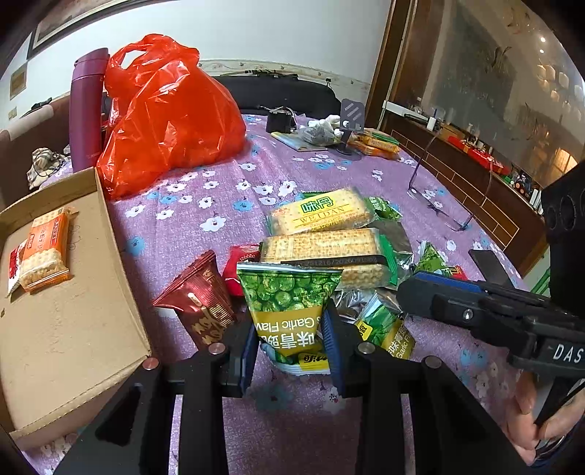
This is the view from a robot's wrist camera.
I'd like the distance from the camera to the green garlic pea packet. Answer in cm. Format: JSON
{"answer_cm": 10}

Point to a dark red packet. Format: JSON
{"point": [201, 307]}

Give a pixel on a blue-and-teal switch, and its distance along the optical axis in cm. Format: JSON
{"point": null, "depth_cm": null}

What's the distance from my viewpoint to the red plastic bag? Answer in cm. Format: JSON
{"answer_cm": 22}

